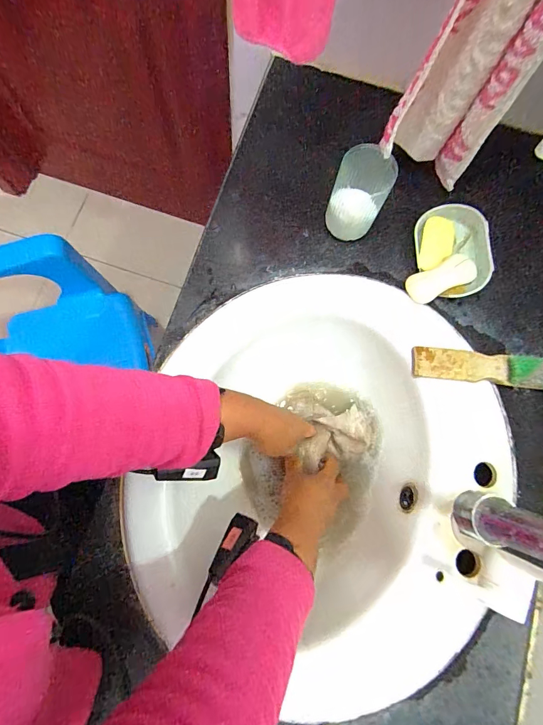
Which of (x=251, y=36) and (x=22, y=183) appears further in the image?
(x=22, y=183)

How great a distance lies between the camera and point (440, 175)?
0.525m

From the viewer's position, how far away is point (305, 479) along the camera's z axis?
50.2cm

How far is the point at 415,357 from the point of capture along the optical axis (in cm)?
47.2

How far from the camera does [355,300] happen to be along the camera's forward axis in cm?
49.4

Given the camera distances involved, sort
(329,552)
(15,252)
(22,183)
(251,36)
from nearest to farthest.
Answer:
(251,36) → (329,552) → (15,252) → (22,183)

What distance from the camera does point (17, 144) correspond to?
119.6 centimetres

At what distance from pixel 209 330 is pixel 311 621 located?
0.370 metres

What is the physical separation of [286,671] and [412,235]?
19.81 inches

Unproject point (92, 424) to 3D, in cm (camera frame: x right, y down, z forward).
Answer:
(-13.5, 4.7, 28.9)

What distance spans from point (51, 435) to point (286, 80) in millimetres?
586

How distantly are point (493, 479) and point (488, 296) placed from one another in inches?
9.51

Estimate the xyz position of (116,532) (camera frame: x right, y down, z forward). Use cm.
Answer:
(-17.8, 19.5, 44.1)

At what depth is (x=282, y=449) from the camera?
460 mm

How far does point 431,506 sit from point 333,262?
0.328 meters

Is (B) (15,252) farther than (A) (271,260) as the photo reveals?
Yes

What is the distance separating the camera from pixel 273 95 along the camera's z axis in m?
0.559

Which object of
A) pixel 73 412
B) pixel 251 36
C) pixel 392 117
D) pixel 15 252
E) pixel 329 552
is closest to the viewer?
pixel 73 412

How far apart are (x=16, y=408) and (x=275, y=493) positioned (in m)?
0.377

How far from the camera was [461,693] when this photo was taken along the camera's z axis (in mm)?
430

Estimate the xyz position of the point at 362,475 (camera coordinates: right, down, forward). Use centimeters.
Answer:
(13.4, 16.6, 56.8)

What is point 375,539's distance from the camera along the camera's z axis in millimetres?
505

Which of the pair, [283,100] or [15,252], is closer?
[283,100]
